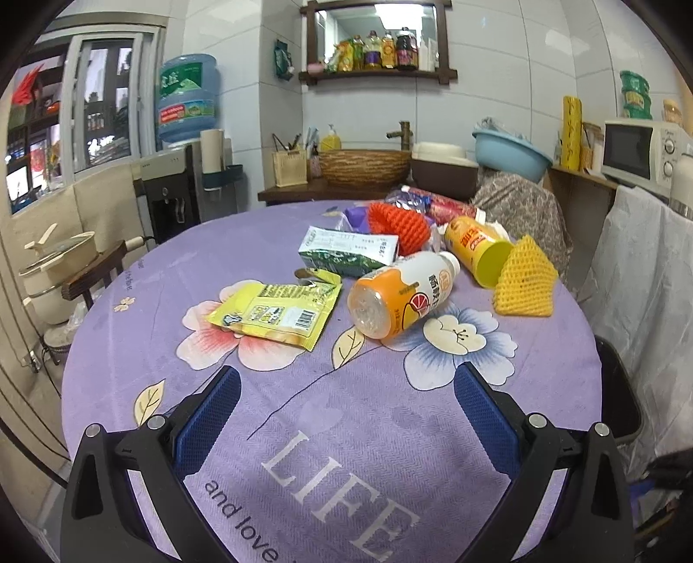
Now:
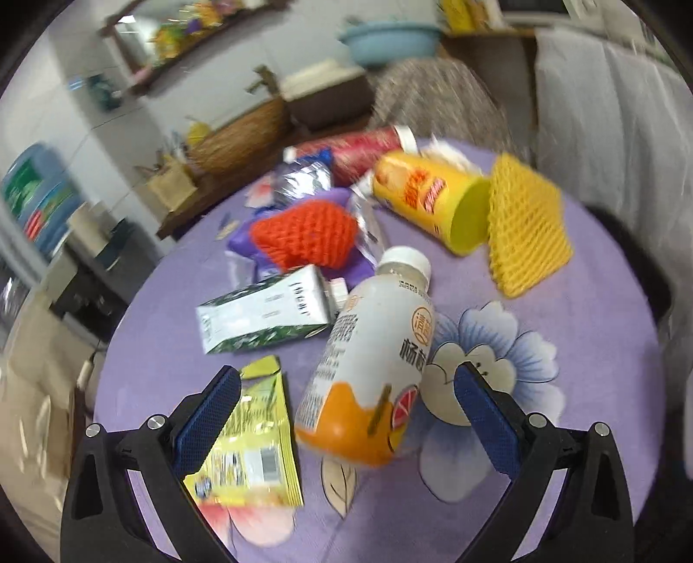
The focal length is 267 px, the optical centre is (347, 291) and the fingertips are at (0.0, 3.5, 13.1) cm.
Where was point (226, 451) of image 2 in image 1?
[272, 306]
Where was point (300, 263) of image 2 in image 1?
[391, 233]
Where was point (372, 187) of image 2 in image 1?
[445, 231]
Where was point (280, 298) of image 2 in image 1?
[371, 242]
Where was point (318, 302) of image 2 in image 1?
[390, 256]
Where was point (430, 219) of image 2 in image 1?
[470, 253]
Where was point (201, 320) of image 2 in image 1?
[308, 233]
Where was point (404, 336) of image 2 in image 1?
[434, 273]
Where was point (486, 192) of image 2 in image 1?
[508, 251]
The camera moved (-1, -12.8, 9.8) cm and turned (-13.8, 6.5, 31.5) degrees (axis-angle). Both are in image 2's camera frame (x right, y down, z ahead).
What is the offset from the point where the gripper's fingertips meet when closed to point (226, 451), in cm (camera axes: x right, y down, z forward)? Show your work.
In image 1: (272, 306)
Lens distortion: too large to triangulate
Depth by eye ≈ 16.8 cm
Right of the camera ≈ -9.7 cm
Down from the camera ≈ 12.9 cm
Offset = (right, down, depth) - fingertips = (-9.7, 12.9, 16.8) - (0.0, 3.5, 13.1) = (-9.7, 9.4, 3.7) cm
Is that point where the fingertips would close? no
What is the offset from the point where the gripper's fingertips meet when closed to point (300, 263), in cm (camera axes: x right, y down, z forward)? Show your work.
In image 1: (391, 233)
Lens distortion: small
With the camera's turn undone = (391, 233) rotated by (13.8, -6.5, -31.5) degrees = (306, 156)
Shift in y = 156 - 263 = -107 px
Pixels from centre = 156 - 291 = -135 px
Depth = (focal length × move down - pixels from centre × move ahead) / shift = (267 × (-12.8) - (-135) × 9.8) / (-107) = (-3417.6 - (-1323)) / (-107) = -2094.6 / (-107) = 19.6 cm
Right of the camera ≈ -3.6 cm
Down from the camera ≈ -2.0 cm
Offset = (right, down, depth) - fingertips = (-3.6, -2.0, 19.6) - (0.0, 3.5, 13.1) = (-3.6, -5.5, 6.5) cm
Is that point where the fingertips would close? no
